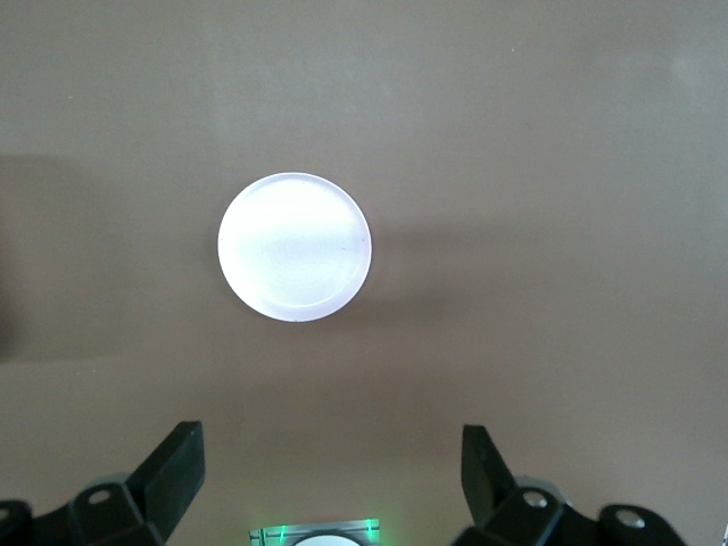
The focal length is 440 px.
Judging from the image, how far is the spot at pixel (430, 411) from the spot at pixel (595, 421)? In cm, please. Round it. Estimated: 25 cm.
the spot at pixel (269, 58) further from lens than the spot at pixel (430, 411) no
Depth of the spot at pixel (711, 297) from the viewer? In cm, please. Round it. The depth is 60 cm.
